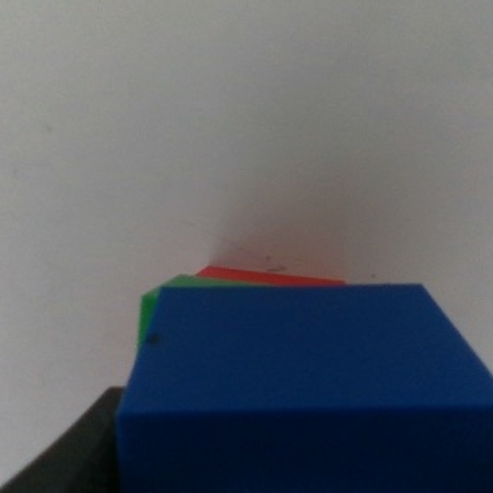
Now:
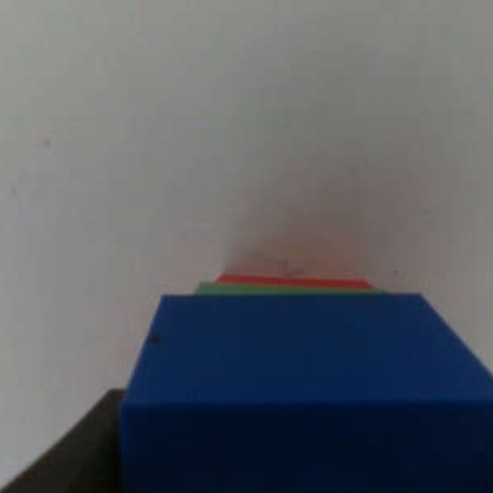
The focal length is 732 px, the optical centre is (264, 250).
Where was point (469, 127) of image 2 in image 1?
[454, 140]
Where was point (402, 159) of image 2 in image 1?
[388, 167]
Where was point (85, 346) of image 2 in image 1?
[75, 324]
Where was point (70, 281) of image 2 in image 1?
[64, 262]
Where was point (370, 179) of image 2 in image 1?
[355, 184]
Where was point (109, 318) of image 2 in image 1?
[99, 299]
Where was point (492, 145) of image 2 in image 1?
[475, 159]
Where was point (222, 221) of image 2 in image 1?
[212, 215]
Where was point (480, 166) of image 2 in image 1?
[462, 179]
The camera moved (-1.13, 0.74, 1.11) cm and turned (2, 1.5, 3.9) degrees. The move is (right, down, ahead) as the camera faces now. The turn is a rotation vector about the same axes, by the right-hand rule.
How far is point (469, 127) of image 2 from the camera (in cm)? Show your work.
Match in image 1: (454, 140)
Lens distortion: small
Without the rotation = (454, 140) rotated by (-2, -1.5, -3.9) degrees = (426, 155)
Parallax in x = 426 − 469 = -43 px
Pixels from centre = 426 − 264 = 162 px
Depth = (focal length × move right − pixels from centre × move ahead) ÷ parallax = (732 × (-1.13) − 162 × 1.11) ÷ (-43) = (-827.16 − 179.82) ÷ (-43) = -1006.98 ÷ (-43) = 23.4 cm
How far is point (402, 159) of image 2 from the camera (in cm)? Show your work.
Match in image 1: (388, 167)
Lens distortion: small
Without the rotation = (388, 167) rotated by (-2, -1.5, -3.9) degrees = (363, 186)
Parallax in x = 363 − 402 = -39 px
Pixels from centre = 363 − 264 = 99 px
Depth = (focal length × move right − pixels from centre × move ahead) ÷ parallax = (732 × (-1.13) − 99 × 1.11) ÷ (-39) = (-827.16 − 109.89) ÷ (-39) = -937.05 ÷ (-39) = 24.0 cm
